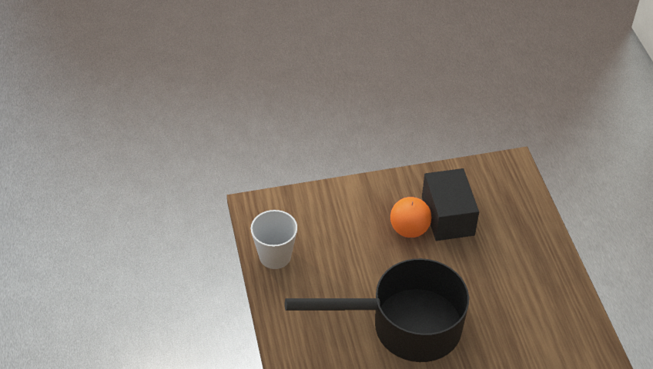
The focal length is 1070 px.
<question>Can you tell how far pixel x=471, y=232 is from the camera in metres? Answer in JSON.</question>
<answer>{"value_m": 2.16}</answer>
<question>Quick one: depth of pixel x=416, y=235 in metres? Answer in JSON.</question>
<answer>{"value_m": 2.13}</answer>
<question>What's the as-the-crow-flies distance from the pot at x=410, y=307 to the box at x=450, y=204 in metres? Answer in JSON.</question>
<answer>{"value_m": 0.23}</answer>
